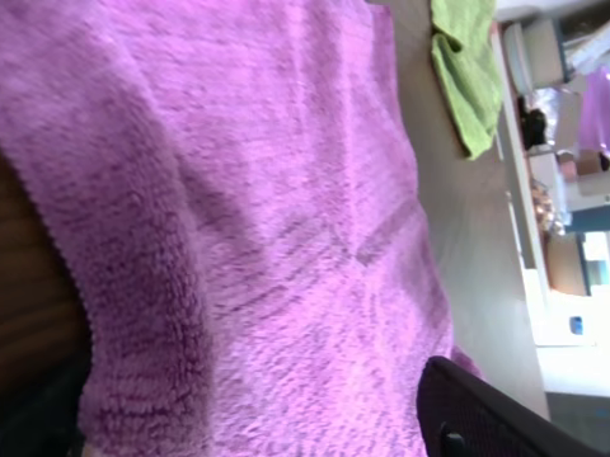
The cloth @ 192,118 closer than 8 inches to the fingertips?
[1] Yes
[2] No
1

